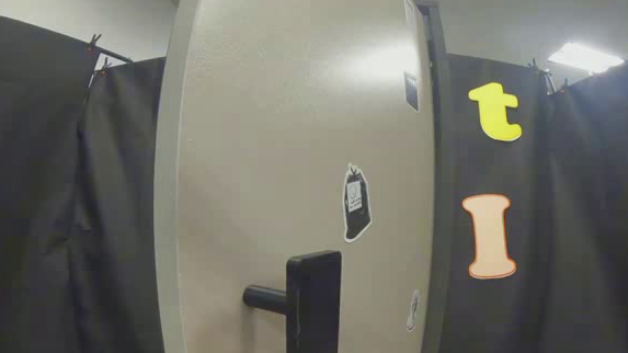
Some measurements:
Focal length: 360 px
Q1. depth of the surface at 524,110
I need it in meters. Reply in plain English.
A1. The distance from the camera to the surface at 524,110 is 1.281 m.

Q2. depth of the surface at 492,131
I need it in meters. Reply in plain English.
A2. The distance from the camera to the surface at 492,131 is 1.273 m.

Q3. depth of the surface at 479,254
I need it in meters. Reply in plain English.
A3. The distance from the camera to the surface at 479,254 is 1.118 m.

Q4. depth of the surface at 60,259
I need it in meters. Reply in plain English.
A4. The distance from the camera to the surface at 60,259 is 0.995 m.

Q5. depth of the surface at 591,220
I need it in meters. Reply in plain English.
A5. The distance from the camera to the surface at 591,220 is 0.884 m.

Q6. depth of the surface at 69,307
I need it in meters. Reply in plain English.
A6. The distance from the camera to the surface at 69,307 is 0.956 m.

